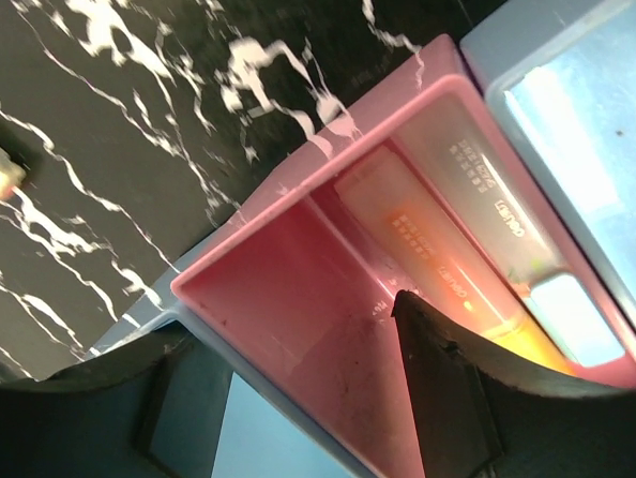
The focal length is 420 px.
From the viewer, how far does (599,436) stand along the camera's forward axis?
4.6cm

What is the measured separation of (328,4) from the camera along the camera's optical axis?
12.3 cm

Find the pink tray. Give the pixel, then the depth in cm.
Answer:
[293, 302], 12.3 cm

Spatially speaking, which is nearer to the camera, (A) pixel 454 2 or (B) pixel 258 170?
(A) pixel 454 2

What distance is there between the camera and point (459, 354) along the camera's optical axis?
0.287ft

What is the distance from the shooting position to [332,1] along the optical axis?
122mm

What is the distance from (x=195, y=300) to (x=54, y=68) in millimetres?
119

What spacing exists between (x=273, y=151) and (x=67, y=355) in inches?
7.52

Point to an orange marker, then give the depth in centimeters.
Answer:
(497, 330), 15.4 centimeters

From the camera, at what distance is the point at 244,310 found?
105mm

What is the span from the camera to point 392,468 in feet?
0.39

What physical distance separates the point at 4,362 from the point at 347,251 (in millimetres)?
248

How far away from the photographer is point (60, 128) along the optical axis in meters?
0.17

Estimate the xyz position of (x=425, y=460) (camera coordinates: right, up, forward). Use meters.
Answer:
(0.030, -0.061, 0.113)

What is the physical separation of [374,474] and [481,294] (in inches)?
2.79

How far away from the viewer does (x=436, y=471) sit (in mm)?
103

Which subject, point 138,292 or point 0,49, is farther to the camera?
point 138,292

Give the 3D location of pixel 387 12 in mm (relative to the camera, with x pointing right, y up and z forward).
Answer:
(20, 66, 120)

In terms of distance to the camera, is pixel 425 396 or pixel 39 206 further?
pixel 39 206
